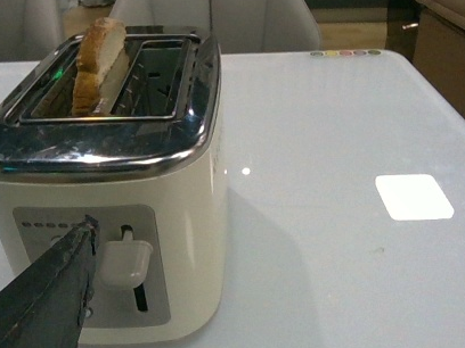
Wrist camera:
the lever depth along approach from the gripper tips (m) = 0.104
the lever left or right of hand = left
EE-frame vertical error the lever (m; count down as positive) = 0.123
